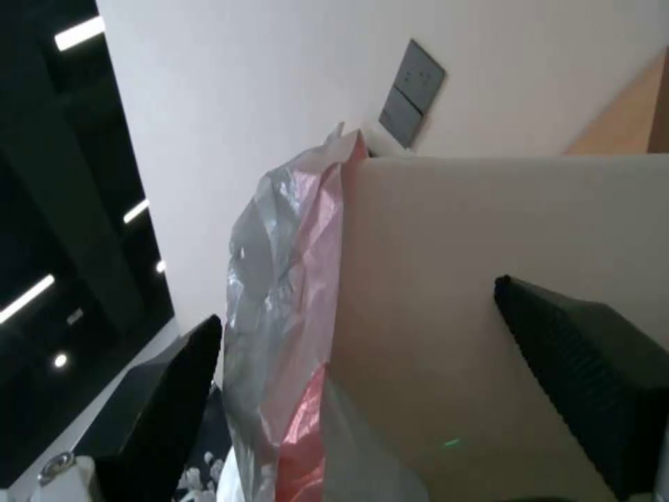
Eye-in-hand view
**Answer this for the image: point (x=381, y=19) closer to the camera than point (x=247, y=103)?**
Yes

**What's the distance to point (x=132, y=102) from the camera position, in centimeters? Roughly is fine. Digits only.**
171

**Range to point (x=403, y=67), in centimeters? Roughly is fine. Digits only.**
72

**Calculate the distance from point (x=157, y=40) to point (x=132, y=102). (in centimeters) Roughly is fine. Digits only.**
56

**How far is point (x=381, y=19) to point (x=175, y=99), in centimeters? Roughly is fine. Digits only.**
105

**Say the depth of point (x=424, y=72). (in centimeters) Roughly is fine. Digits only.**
70

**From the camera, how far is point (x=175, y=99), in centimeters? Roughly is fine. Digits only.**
141

